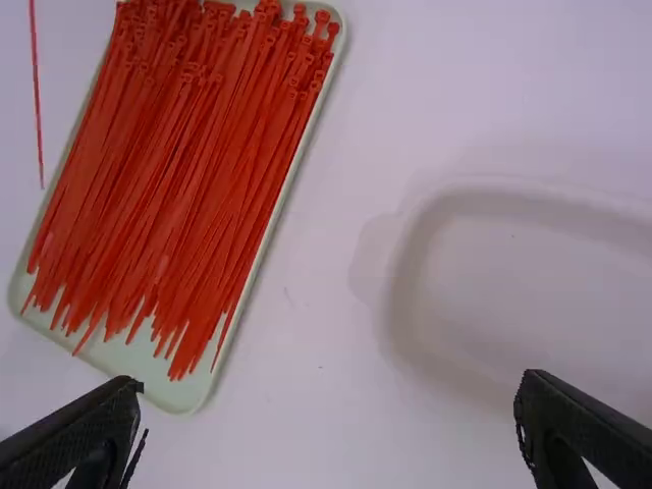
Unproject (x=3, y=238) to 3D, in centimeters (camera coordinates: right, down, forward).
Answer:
(-35.7, -1.1, 43.6)

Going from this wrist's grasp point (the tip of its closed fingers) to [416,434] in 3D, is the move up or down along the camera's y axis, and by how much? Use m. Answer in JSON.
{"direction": "down", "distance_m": 0.096}

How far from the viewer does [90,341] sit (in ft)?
1.241

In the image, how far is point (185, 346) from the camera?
1.130ft

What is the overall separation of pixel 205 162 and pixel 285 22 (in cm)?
14.2

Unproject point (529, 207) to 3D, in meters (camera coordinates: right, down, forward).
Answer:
(0.133, -0.028, 0.262)

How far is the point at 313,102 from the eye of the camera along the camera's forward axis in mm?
332

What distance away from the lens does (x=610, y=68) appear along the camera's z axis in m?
0.279

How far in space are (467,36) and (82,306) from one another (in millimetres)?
421

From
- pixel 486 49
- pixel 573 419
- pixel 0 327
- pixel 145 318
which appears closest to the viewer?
pixel 573 419

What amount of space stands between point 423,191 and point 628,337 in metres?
0.163

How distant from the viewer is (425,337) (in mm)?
287

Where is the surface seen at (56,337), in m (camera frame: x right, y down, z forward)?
(-0.268, 0.088, 0.391)

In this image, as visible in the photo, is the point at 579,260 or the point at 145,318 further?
the point at 145,318

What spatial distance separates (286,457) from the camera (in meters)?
0.306

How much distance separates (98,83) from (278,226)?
0.267 m

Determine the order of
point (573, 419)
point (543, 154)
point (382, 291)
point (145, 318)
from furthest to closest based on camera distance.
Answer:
point (145, 318), point (543, 154), point (382, 291), point (573, 419)

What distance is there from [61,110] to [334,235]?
0.353 metres

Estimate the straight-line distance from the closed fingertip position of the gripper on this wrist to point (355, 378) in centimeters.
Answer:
21.5

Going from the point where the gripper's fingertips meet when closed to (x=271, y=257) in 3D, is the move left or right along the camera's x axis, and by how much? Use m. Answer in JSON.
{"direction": "left", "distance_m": 0.047}

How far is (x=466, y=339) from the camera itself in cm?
27.9

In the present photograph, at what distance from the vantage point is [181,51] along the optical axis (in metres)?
0.388

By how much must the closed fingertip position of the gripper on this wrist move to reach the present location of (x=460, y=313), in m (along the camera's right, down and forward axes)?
(0.094, 0.010, 0.187)

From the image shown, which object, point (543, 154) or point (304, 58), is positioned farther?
point (304, 58)

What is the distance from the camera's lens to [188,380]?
340 mm

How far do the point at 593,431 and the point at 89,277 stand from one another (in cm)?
42.1

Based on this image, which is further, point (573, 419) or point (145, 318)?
point (145, 318)
